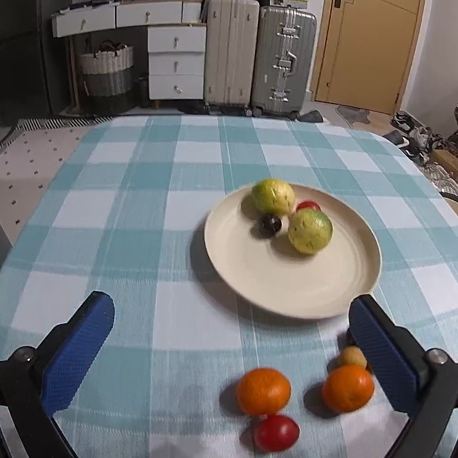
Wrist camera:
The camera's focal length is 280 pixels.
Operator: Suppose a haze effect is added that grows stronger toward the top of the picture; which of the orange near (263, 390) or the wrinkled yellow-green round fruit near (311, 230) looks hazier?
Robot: the wrinkled yellow-green round fruit
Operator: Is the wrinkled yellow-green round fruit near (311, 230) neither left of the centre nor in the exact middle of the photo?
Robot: yes
